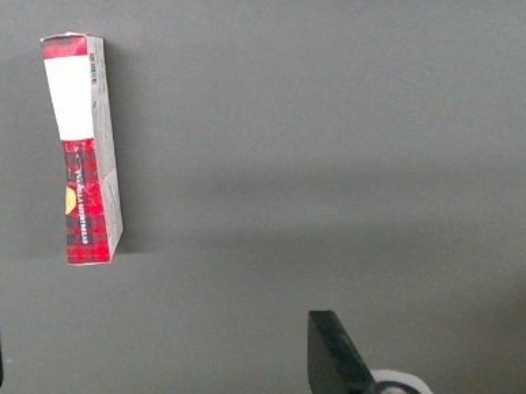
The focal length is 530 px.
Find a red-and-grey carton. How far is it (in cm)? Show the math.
Pixel: (83, 148)
Opposite edges: (70, 32), (96, 263)
Size in the image = √((96 - 70)² + (263 - 32)²) = 232 px
Real size ≈ 21.5 cm
Depth = focal length × real size / size in the image = 530 × 21.5 / 232 = 49.1 cm
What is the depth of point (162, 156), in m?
0.533
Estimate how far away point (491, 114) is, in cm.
52.6
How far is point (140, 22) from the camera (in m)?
0.506
